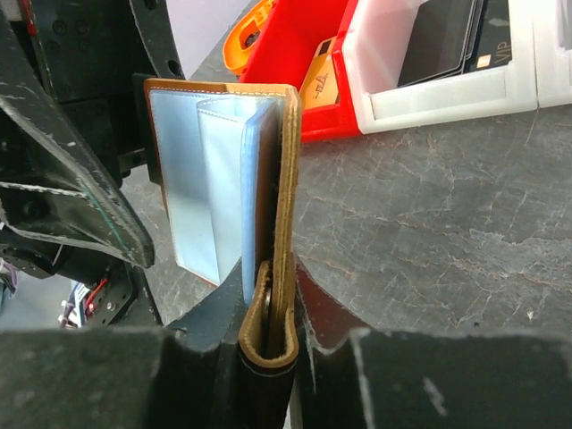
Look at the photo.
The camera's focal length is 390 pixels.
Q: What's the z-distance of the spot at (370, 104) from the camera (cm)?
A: 29.5 centimetres.
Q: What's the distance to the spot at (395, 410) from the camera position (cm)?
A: 3.0 centimetres.
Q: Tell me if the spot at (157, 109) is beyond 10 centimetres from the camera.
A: Yep.
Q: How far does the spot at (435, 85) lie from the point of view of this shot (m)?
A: 0.263 metres.
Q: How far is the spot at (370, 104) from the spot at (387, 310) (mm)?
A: 152 millimetres.
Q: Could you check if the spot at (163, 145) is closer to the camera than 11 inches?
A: Yep.
